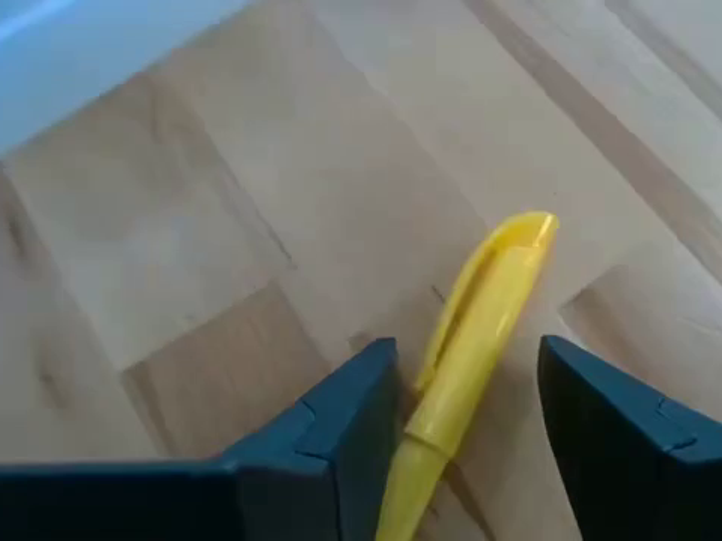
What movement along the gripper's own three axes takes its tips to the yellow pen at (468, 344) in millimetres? right by 0 mm, then up by 3 mm, then back by 0 mm
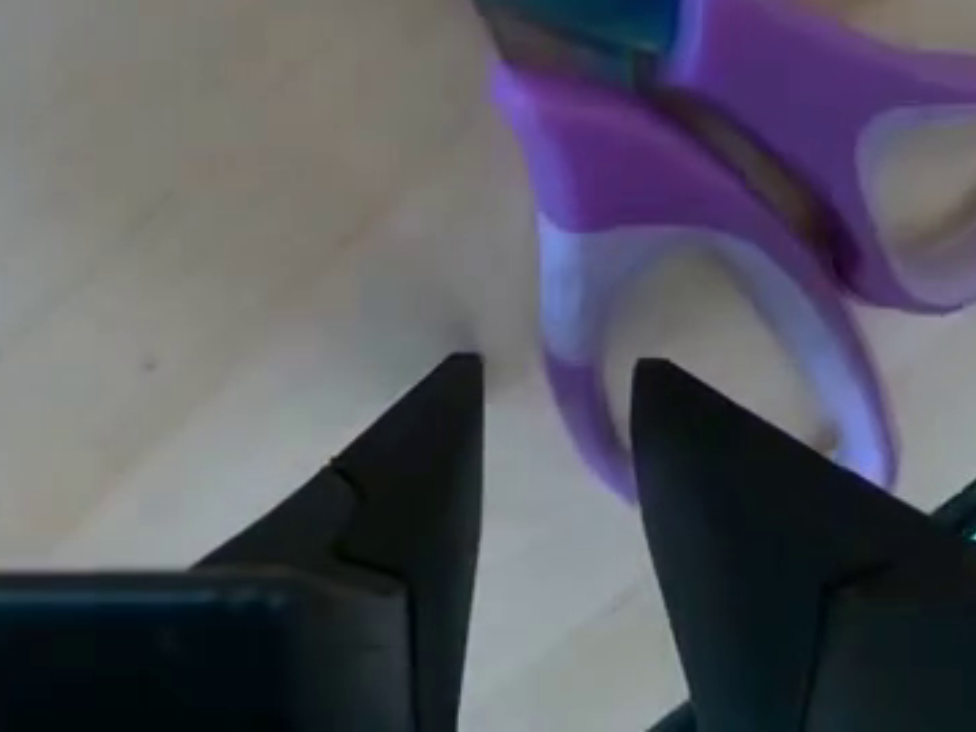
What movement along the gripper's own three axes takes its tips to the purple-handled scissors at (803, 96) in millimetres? right by 22 mm, then up by 39 mm, then back by 5 mm
